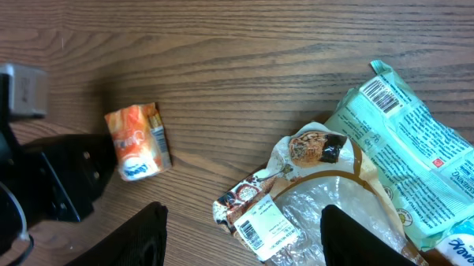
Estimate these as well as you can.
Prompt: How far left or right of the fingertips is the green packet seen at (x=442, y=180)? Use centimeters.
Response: Right by 13 cm.

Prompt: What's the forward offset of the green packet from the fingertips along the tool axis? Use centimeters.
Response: 6 cm.

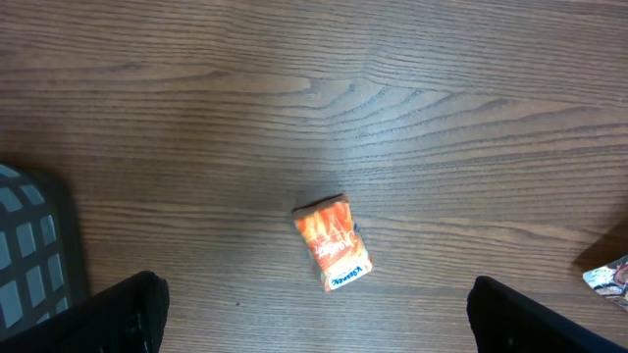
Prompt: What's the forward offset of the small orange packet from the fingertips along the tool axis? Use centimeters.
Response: 16 cm.

